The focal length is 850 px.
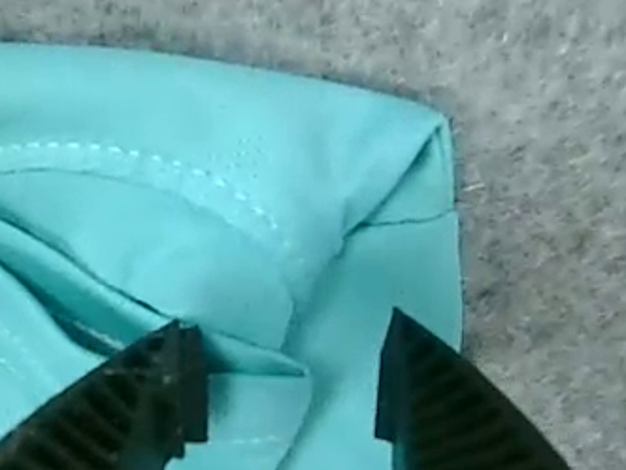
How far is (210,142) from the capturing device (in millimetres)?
126

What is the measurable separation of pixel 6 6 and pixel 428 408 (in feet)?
0.28

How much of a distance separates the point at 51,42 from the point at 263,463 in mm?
76

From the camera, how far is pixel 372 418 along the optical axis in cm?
14.9

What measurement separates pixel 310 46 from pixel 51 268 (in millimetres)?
53

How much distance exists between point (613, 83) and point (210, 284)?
2.70 inches

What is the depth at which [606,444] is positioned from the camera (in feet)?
0.53

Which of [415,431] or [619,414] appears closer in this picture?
[415,431]

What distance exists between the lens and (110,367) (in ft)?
0.38

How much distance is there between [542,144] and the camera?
138 mm

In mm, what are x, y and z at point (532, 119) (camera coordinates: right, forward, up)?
(34, 136, 18)

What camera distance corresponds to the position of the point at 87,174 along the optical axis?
0.13 meters

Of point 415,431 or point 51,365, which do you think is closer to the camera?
point 415,431

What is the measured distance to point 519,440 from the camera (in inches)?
4.02

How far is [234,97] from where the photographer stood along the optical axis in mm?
125

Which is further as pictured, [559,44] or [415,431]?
[559,44]

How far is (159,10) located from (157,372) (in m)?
0.05

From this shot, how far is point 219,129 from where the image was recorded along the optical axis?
125mm

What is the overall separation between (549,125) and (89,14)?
2.87 inches

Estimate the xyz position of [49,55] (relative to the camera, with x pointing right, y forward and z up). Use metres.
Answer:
(-0.039, 0.125, 0.027)

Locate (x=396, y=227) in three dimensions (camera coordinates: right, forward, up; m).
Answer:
(0.013, 0.136, 0.001)
